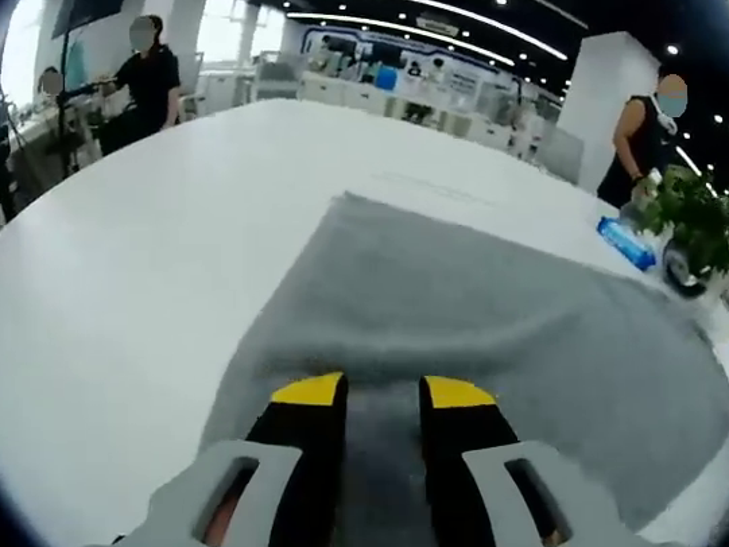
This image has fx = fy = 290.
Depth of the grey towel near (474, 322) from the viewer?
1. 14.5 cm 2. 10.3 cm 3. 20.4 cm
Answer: 3
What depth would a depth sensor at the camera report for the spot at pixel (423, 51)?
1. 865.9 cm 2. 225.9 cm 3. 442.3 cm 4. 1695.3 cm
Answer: 3
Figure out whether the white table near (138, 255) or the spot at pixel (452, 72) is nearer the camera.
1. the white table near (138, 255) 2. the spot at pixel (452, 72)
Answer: 1
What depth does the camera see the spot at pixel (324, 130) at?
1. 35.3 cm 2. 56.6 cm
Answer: 2
